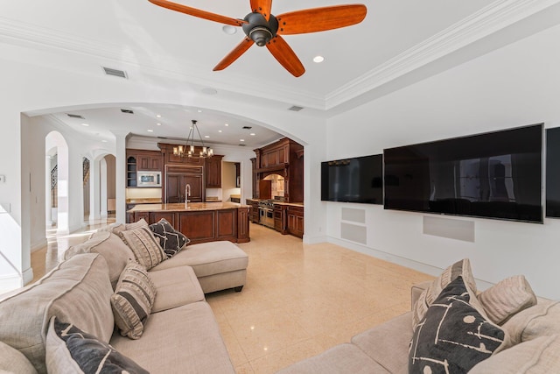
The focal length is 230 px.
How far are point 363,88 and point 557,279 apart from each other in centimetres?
350

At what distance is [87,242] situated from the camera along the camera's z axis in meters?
2.00

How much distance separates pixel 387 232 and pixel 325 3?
3.67 metres

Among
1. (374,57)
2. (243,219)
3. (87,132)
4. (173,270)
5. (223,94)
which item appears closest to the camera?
(173,270)

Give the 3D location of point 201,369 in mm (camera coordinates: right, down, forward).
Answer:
(-394, 915, 1179)

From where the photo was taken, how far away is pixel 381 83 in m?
3.83

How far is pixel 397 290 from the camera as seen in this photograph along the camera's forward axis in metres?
3.13

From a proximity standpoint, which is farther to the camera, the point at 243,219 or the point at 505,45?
the point at 243,219

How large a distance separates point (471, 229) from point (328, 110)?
130 inches

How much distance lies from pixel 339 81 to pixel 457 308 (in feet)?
13.2

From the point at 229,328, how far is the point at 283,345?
58 cm

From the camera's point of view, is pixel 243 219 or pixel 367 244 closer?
pixel 367 244

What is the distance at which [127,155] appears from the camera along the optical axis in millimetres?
8211

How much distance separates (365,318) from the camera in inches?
97.4

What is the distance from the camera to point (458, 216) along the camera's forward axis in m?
3.29

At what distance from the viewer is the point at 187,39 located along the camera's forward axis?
9.94ft

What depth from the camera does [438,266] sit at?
354 centimetres

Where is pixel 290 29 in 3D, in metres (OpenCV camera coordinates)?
(0.10, -1.37, 2.04)

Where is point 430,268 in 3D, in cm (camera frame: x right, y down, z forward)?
(234, 126, 363)

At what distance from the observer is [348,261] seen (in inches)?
170

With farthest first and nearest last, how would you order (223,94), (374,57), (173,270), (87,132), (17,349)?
(87,132) > (223,94) > (374,57) > (173,270) > (17,349)

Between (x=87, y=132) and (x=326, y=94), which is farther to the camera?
(x=87, y=132)

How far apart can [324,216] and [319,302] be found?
3.12m
